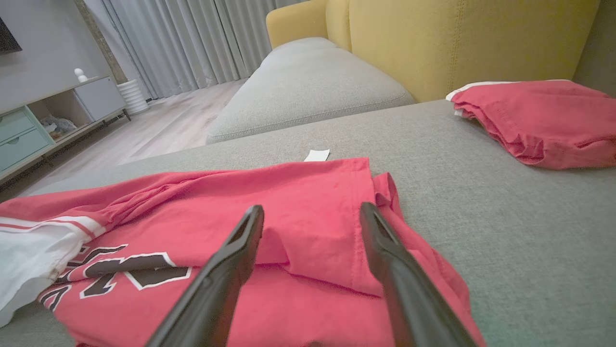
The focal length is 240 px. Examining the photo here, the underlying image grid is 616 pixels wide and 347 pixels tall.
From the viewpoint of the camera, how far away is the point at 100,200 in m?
0.237

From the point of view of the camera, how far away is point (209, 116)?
205.9 centimetres

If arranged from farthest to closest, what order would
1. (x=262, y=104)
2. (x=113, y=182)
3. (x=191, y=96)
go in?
(x=191, y=96)
(x=262, y=104)
(x=113, y=182)

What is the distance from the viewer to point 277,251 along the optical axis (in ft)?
0.492

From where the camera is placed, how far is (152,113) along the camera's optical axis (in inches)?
105.71

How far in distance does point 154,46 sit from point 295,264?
4.155 metres

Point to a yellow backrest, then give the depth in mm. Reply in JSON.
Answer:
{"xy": [457, 44], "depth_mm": 457}

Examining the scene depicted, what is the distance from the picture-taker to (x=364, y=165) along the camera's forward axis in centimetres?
20.1

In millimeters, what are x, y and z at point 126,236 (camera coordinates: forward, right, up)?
(206, -161, -39)

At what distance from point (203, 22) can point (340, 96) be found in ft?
11.306

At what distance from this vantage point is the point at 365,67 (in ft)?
2.539

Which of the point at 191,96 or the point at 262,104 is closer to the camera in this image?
the point at 262,104

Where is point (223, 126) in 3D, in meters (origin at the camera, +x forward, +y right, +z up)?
(0.603, -0.216, 0.168)

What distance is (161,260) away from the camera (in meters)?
0.162

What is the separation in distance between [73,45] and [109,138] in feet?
3.908

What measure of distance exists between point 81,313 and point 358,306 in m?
0.171

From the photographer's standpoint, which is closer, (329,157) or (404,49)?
(329,157)

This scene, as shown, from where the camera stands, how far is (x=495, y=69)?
0.461 metres

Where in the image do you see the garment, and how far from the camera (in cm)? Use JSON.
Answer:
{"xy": [298, 202], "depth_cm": 18.3}
